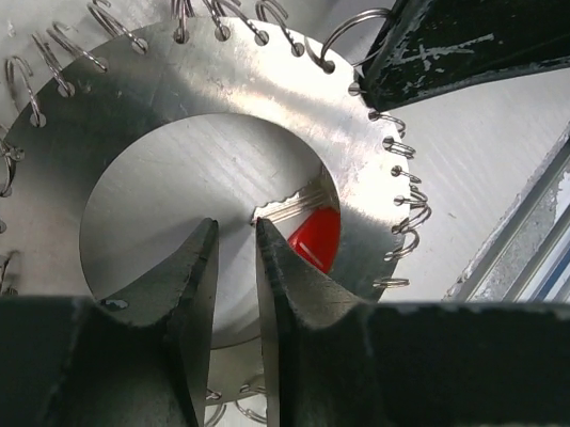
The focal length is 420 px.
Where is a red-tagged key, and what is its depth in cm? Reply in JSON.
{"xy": [315, 240], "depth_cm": 16.1}
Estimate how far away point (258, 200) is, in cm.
15.8
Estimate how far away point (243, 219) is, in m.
0.157
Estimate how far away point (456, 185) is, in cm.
19.1
